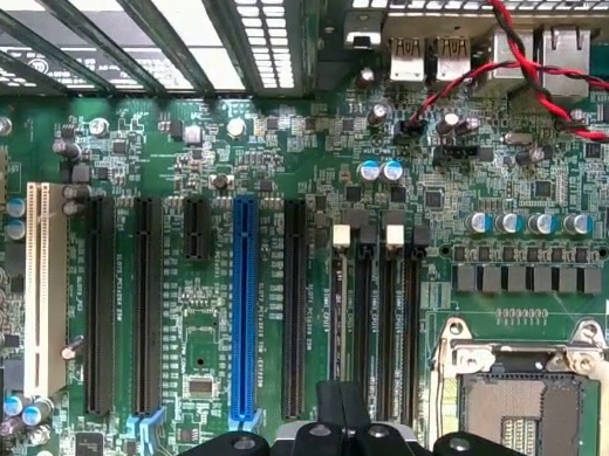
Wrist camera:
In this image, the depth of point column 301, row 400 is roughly 19.4 cm.
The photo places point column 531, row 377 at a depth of 19.4 cm.
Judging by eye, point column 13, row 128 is 19.6 cm from the camera.
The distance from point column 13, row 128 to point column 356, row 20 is 15.1 cm.
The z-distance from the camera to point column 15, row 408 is 19.0 cm.
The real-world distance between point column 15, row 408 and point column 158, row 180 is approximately 11.2 cm.
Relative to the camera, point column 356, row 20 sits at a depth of 16.3 cm.
